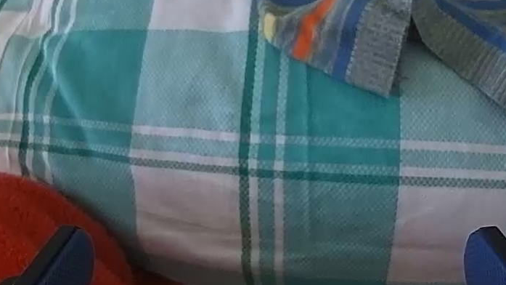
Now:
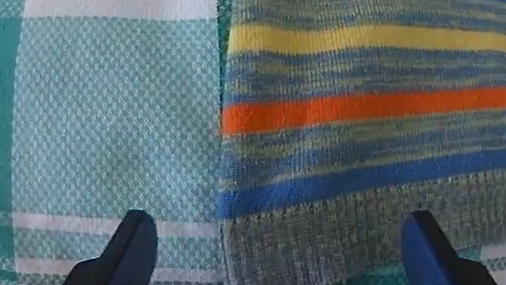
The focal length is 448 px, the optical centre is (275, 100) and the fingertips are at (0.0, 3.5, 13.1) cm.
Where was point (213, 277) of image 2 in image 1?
[232, 163]
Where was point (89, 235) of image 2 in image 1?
[171, 137]
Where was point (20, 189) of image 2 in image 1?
[139, 113]
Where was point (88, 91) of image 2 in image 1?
[179, 65]
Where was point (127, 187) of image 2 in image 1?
[193, 113]
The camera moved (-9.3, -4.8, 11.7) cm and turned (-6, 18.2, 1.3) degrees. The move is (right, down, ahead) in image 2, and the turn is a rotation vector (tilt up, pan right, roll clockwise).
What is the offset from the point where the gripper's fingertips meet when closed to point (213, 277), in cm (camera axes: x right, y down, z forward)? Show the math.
Same point in image 1: (232, 163)
Lens distortion: significant, but it mostly cancels in the depth
With the camera's turn undone = (232, 163) rotated by (6, -18.2, -1.3) degrees = (81, 121)
Disparity in y = 121 − 277 = -156 px
Pixels from centre = 121 − 100 = 21 px
Depth = (focal length × move down − pixels from centre × move ahead) ÷ disparity = (448 × (-4.8) − 21 × 11.7) ÷ (-156) = (-2150.4 − 245.7) ÷ (-156) = -2396.1 ÷ (-156) = 15.4 cm
Right of the camera ≈ -2.3 cm
Down from the camera ≈ 6.5 cm
Offset = (right, down, depth) − fingertips = (-2.3, 6.5, 15.4) − (0.0, 3.5, 13.1) = (-2.3, 3.0, 2.3) cm
Would closing now pinch that exact spot? no
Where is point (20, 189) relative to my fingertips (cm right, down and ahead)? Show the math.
Same point in image 1: (139, 113)
Lens distortion: too large to triangulate
Estimated depth ≈ 13.6 cm
Right of the camera ≈ -8.9 cm
Down from the camera ≈ 3.1 cm
Offset = (right, down, depth) − fingertips = (-8.9, 3.1, 13.6) − (0.0, 3.5, 13.1) = (-8.9, -0.4, 0.5) cm
Would closing now pinch that exact spot? no
